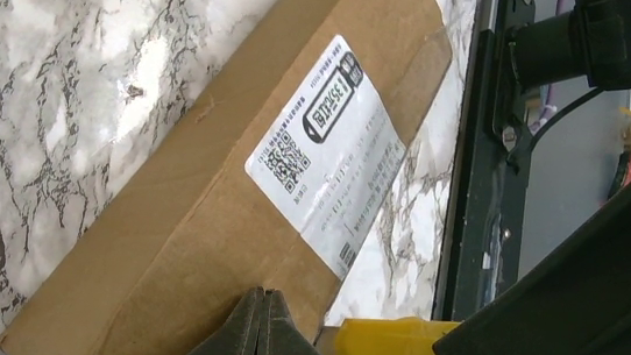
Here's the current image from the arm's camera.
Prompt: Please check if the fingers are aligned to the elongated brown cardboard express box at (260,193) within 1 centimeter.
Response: No.

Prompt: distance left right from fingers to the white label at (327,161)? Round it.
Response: Right 0.02 meters.

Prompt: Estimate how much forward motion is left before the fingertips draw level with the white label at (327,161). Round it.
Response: 0.05 meters.

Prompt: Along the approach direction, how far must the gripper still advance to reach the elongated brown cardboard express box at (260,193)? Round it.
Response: 0.03 meters.

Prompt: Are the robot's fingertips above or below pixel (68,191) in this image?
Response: Below.

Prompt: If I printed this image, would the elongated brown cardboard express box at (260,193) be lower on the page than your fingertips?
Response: No.

